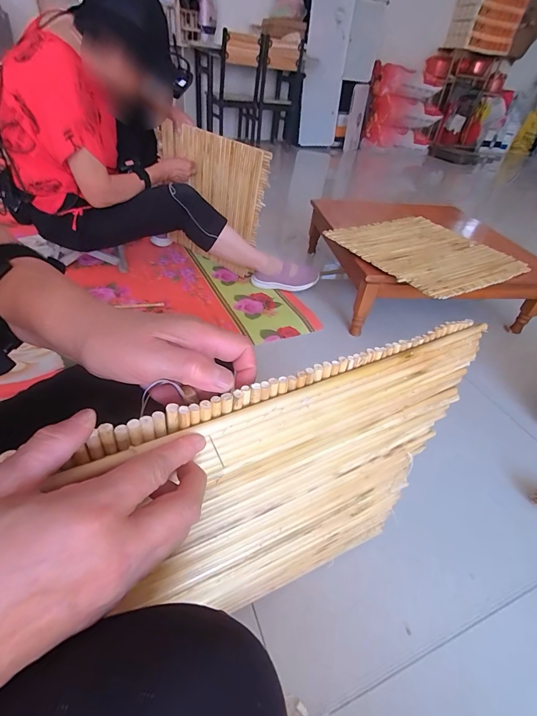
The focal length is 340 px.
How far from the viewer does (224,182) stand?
117.6 cm

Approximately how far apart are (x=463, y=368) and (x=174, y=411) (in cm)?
32.2

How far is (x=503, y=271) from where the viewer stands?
103.2cm

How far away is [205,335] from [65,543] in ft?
0.442

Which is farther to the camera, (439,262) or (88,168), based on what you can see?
(439,262)

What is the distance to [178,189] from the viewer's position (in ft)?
3.379

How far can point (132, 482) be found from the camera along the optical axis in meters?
0.168

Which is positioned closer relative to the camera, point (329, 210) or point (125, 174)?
point (125, 174)

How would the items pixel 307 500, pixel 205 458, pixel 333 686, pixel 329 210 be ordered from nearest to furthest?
pixel 205 458, pixel 307 500, pixel 333 686, pixel 329 210

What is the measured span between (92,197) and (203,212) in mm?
317

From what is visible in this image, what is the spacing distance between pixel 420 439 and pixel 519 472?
51.7 cm

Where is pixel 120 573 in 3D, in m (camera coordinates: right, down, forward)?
(-0.068, 0.098, 0.155)

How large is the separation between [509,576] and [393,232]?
1014 mm

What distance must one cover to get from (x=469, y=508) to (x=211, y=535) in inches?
23.69

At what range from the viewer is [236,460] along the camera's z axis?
0.872 ft

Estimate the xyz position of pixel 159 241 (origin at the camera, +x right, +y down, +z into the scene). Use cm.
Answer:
(-48.1, -51.2, 147.7)

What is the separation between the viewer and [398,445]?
41.8 centimetres

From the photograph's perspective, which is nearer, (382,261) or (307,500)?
(307,500)

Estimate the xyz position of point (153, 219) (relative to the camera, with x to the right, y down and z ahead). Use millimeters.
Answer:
(-382, -462, 1116)

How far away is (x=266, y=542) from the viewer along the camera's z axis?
39.6 centimetres

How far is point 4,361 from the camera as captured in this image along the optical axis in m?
0.245

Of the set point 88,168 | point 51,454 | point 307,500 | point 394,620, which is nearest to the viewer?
point 51,454

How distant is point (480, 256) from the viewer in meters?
1.103
